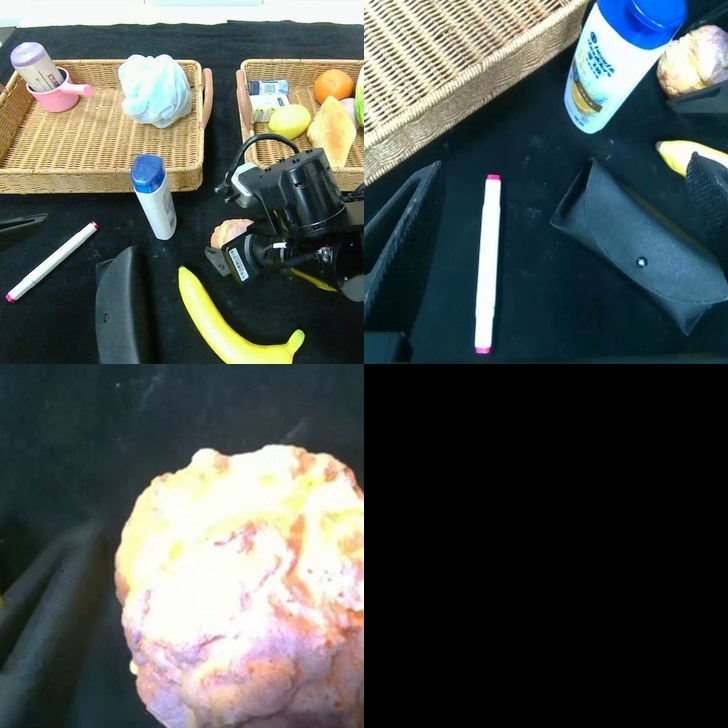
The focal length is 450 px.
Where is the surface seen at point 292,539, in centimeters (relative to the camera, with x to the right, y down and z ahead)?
(2.2, -0.1, 8.5)

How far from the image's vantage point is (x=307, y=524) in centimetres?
9.0

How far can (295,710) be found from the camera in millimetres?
81

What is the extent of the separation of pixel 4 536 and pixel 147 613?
73mm

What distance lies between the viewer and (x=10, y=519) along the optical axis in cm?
14.3

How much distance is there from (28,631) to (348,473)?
0.255 feet

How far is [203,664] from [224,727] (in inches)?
0.51

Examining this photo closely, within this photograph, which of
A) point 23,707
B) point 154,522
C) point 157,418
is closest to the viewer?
point 23,707

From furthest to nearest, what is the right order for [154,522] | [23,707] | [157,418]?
1. [157,418]
2. [154,522]
3. [23,707]

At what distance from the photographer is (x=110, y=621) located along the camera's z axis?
0.452 feet

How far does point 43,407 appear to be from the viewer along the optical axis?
0.137 m

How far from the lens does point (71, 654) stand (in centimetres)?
9.7

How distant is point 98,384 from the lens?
13.3 cm

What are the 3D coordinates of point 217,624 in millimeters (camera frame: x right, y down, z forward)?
(7, 15, 82)

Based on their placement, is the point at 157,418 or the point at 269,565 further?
the point at 157,418

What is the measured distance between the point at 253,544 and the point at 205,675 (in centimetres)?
2.6

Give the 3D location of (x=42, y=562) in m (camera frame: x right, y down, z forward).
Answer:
(-0.032, 0.004, 0.107)

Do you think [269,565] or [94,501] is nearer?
[269,565]

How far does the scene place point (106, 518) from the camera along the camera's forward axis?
0.444 feet

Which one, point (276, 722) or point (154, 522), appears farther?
point (154, 522)

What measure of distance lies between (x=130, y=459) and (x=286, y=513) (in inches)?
2.24

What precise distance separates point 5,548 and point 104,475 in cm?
3.9

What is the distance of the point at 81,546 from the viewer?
0.111 m
